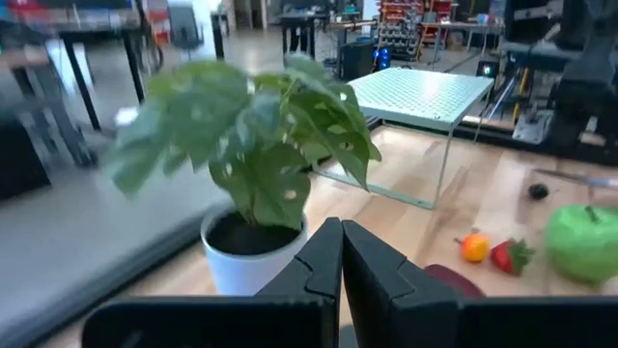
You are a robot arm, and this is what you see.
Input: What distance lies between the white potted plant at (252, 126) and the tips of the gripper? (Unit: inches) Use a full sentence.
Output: The Euclidean distance from the gripper fingertips to the white potted plant is 4.1 in.
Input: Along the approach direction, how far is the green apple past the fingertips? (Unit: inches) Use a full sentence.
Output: The approach depth from the fingertips to the green apple is about 7.4 in.
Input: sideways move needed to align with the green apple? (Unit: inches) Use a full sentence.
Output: Seen from the wrist camera, the green apple is offset from the fingertips by 10.6 in right.
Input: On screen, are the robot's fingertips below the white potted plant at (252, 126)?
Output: Yes.
